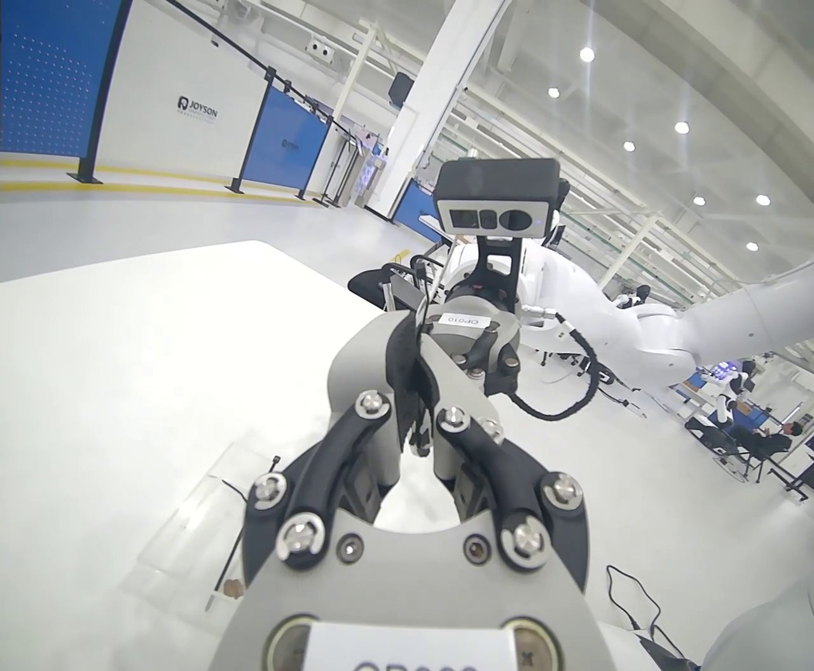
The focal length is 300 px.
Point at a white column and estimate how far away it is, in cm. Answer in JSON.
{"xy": [467, 28], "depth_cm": 395.0}
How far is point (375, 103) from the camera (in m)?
4.858
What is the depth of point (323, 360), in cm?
43.9
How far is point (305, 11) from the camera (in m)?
4.053
